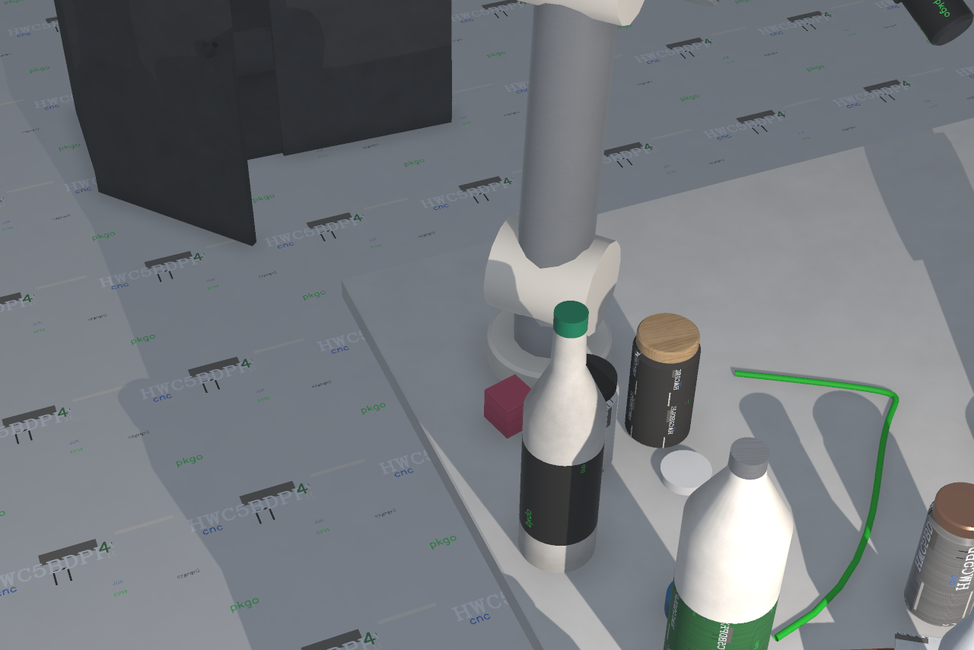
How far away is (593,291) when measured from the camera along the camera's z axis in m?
1.590

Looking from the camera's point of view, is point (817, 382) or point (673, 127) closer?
point (817, 382)

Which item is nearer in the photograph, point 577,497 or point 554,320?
point 554,320

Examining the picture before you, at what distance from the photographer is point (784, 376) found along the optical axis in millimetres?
1687

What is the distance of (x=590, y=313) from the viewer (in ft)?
5.257

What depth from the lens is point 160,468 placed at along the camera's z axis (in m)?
2.471

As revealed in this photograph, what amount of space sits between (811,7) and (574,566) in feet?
7.884

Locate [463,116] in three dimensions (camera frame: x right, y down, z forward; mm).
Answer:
(-50, -438, 3231)

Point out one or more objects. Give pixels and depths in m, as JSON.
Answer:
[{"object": "cube", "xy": [506, 405], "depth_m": 1.600}]

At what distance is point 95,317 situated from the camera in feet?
8.999

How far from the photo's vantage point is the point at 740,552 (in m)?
1.199

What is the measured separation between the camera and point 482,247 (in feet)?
6.102

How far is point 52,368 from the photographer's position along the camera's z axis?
2.643m

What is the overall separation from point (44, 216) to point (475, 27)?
42.95 inches

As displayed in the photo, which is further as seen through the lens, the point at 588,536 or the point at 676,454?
the point at 676,454

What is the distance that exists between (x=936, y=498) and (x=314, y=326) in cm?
153.4

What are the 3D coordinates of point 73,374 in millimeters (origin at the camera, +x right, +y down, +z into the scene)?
(-707, 84, 2632)
